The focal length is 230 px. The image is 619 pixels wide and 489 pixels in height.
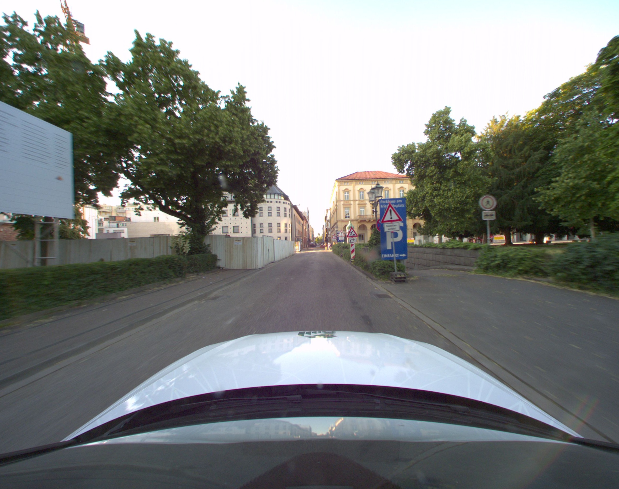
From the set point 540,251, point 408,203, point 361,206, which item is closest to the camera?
point 540,251

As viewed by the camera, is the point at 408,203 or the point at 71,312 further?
the point at 408,203

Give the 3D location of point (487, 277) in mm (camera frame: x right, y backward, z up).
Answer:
(6119, -8170, -1201)

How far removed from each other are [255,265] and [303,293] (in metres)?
8.16

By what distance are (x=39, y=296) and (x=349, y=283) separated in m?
8.35

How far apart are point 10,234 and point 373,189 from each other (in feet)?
191

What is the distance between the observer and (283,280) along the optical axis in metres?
10.00

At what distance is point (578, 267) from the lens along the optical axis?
595 centimetres

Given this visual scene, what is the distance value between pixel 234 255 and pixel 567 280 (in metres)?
14.5

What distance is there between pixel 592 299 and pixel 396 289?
159 inches

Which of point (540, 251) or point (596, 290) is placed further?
point (540, 251)

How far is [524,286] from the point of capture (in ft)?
21.4

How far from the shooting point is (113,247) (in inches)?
561

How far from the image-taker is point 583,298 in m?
5.06

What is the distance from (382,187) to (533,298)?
6.76 meters

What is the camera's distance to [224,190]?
1546cm

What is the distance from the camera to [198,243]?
13322 millimetres

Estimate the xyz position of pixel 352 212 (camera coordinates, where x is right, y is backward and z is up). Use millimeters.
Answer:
(9880, -59401, 7828)

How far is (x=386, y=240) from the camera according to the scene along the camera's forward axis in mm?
9783

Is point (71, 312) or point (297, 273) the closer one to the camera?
point (71, 312)

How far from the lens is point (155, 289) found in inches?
319

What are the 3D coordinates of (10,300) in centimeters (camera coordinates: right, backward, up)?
(-615, -469, -114)

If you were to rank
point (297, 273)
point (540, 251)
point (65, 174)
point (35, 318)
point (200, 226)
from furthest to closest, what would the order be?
1. point (200, 226)
2. point (297, 273)
3. point (540, 251)
4. point (65, 174)
5. point (35, 318)
